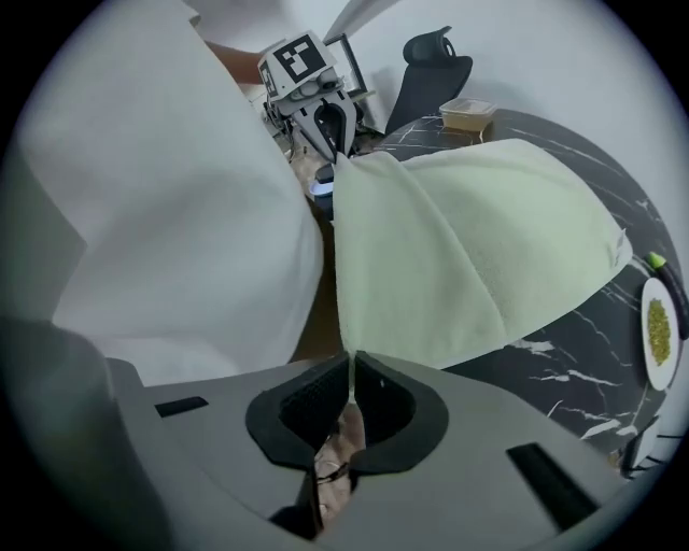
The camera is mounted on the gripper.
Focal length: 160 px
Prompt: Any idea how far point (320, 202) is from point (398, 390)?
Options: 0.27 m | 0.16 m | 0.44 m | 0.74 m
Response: 0.74 m

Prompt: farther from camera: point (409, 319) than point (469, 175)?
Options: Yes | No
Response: No

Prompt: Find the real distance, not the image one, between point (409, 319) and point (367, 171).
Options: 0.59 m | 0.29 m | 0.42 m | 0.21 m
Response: 0.21 m

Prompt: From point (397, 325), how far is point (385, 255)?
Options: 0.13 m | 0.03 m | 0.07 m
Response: 0.07 m

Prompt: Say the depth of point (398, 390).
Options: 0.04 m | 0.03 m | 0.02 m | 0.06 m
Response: 0.06 m

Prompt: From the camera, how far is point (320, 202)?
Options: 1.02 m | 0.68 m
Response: 0.68 m

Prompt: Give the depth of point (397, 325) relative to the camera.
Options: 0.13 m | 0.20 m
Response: 0.13 m

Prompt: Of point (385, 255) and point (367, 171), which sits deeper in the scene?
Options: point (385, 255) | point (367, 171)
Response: point (367, 171)

